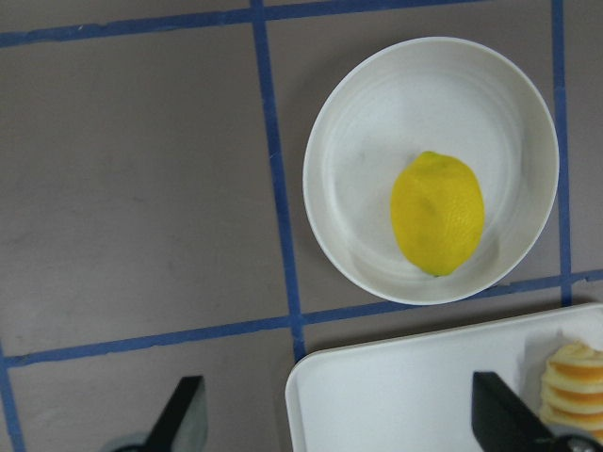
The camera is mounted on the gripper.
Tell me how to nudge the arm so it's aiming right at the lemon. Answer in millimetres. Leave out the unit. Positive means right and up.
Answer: +77, +51
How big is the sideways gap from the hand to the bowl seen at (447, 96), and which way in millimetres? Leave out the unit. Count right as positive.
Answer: +99
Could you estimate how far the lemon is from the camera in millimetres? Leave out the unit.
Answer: 291
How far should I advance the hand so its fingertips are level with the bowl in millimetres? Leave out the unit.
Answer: 196
